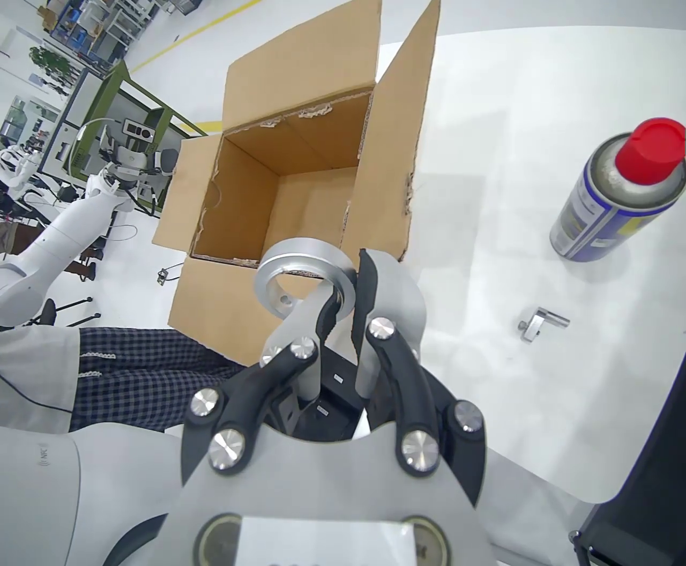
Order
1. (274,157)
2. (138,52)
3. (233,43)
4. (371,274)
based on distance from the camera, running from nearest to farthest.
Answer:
(371,274)
(274,157)
(233,43)
(138,52)

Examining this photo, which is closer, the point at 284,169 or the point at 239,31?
the point at 284,169

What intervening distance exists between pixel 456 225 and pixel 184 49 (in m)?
4.02

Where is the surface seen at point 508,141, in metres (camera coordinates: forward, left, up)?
(0.356, -0.261, 0.188)

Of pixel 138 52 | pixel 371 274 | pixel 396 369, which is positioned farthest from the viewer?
pixel 138 52

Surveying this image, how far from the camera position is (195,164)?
47.9 centimetres

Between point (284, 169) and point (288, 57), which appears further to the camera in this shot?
point (284, 169)

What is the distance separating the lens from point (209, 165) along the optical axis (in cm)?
45.7

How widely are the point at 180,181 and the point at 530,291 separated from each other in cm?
61.0

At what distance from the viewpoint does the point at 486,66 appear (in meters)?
0.40

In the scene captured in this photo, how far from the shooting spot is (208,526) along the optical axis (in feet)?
0.15

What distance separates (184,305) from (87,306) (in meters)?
3.23

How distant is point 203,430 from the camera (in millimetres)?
65

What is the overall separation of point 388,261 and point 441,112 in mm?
439

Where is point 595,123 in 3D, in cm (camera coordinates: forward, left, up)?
(30.0, -35.4, 19.5)

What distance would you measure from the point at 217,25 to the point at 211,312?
142.34 inches

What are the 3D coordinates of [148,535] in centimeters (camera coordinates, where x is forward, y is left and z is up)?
(28.0, 22.8, -33.3)

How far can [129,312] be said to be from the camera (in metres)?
2.10

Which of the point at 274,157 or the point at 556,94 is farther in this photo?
the point at 274,157

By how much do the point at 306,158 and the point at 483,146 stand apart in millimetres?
298

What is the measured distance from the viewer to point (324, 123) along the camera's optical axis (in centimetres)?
36.8

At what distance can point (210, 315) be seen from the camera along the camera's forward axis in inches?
14.39

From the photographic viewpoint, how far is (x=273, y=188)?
0.56m
